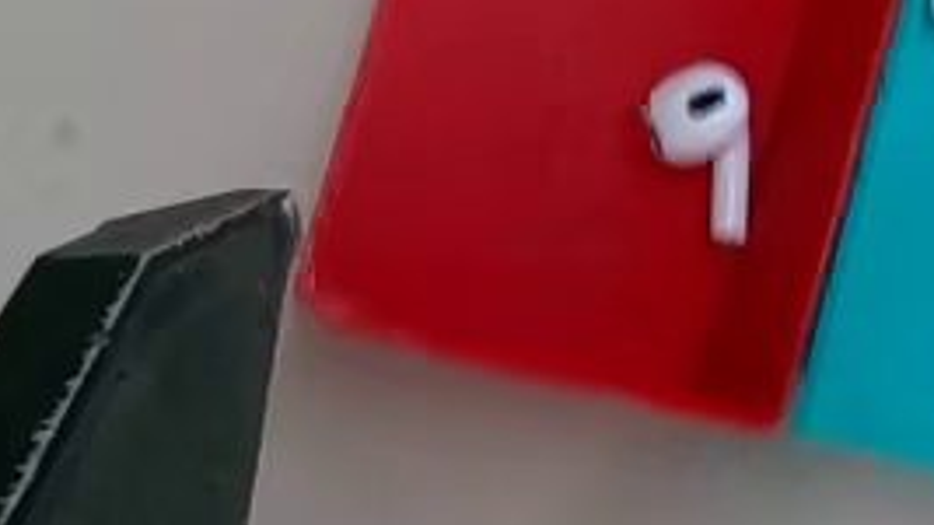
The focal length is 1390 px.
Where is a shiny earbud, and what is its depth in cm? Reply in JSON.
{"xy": [701, 106], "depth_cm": 23.6}
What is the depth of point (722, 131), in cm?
23.1
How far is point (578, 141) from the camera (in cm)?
23.3
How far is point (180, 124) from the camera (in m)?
0.214
